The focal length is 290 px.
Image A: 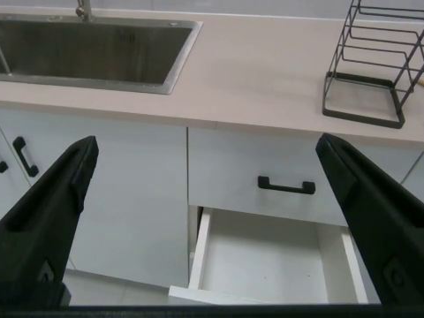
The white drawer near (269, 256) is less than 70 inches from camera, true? Yes
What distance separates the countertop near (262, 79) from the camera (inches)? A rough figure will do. 23 inches.
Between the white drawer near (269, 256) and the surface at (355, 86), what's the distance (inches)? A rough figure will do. Best guess: 17 inches.
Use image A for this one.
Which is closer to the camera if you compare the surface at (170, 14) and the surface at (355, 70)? The surface at (355, 70), by the look of it.
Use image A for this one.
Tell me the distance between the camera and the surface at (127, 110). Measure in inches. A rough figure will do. 19 inches from the camera.
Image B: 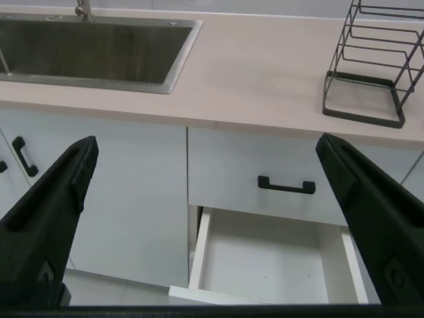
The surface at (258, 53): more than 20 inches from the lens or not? Yes
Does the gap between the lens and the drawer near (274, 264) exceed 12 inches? Yes
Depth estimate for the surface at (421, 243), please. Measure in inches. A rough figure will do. Close to 3 inches.
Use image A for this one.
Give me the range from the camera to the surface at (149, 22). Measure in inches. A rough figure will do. It's 33 inches away.
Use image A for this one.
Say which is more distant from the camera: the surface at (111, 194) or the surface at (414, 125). That would be the surface at (111, 194).
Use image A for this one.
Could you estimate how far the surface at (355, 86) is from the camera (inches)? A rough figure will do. Maybe 22 inches.
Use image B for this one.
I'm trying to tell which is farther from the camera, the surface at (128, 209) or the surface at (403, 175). It would be the surface at (128, 209).
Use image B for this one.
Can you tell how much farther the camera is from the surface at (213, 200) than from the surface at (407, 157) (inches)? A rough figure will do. The gap is 5 inches.
